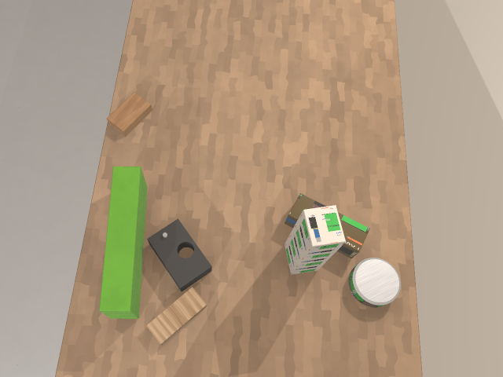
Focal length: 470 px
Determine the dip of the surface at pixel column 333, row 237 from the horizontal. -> 0 degrees
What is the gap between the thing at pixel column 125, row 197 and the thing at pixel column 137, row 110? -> 0.114 m
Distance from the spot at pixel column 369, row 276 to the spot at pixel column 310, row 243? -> 0.203 m
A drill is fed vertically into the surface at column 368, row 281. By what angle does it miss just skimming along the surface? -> 90 degrees
